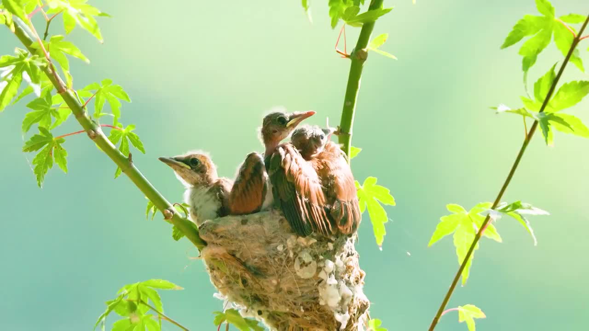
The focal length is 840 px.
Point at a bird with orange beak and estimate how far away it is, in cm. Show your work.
Pixel: (314, 184)
Opposite edges: (294, 131), (334, 233)
Size in the image = sqrt((334 - 294)^2 + (233 - 131)^2) = 110 px
Physical size: about 5.2 cm
Distance = focal length * physical size / size in the image = 840 * 5.2 / 110 = 39.7 cm
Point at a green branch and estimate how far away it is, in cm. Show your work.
Pixel: (107, 145)
Opposite edges: (16, 20), (199, 248)
Size in the image = sqrt((199 - 16)^2 + (248 - 20)^2) = 292 px
Physical size: about 12.4 cm
Distance = focal length * physical size / size in the image = 840 * 12.4 / 292 = 35.7 cm
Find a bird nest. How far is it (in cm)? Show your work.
Pixel: (285, 273)
Opposite edges: (200, 236), (367, 308)
Size in the image = sqrt((367 - 200)^2 + (308 - 236)^2) = 182 px
Physical size: about 8.8 cm
Distance = focal length * physical size / size in the image = 840 * 8.8 / 182 = 40.6 cm
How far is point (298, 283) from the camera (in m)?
0.402
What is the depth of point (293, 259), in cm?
40.4
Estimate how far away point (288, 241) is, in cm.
40.5
